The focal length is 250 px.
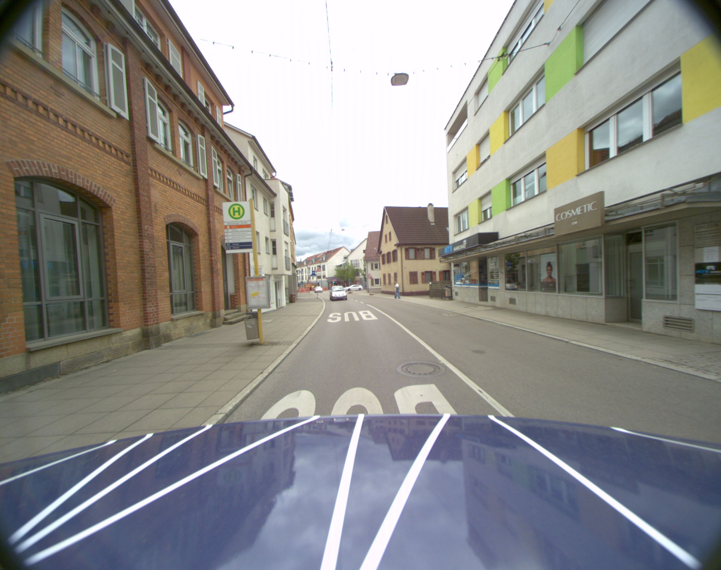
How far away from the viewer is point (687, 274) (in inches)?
207

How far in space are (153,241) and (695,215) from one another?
1237 cm

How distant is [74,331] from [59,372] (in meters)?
1.28

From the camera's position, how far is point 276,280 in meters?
19.5

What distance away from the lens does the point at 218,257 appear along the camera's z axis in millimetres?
10775

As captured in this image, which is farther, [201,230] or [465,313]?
[465,313]

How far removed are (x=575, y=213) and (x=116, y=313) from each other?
38.0 feet

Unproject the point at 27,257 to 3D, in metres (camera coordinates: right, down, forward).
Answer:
(-5.98, -0.54, 4.52)

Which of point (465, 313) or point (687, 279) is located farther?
point (465, 313)

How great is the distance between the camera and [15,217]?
438cm

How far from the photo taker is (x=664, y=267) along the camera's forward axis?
6.23m

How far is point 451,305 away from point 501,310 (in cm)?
371

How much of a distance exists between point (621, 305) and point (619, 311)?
0.64 ft

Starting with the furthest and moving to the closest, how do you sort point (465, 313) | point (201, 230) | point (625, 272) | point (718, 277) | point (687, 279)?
point (465, 313) → point (201, 230) → point (625, 272) → point (687, 279) → point (718, 277)

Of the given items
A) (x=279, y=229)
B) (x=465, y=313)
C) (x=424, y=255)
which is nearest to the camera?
(x=465, y=313)

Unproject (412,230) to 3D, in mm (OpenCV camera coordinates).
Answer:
(5885, -6640, 29474)

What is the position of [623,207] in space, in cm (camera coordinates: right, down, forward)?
(666, -204, 644)

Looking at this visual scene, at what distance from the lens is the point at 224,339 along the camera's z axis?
8305mm

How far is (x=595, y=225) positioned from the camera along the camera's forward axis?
19.6ft

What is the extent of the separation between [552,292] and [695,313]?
4.42 m

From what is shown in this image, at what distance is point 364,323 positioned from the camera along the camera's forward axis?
11035 millimetres

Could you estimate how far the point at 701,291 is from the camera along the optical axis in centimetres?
503

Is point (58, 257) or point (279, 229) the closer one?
point (58, 257)
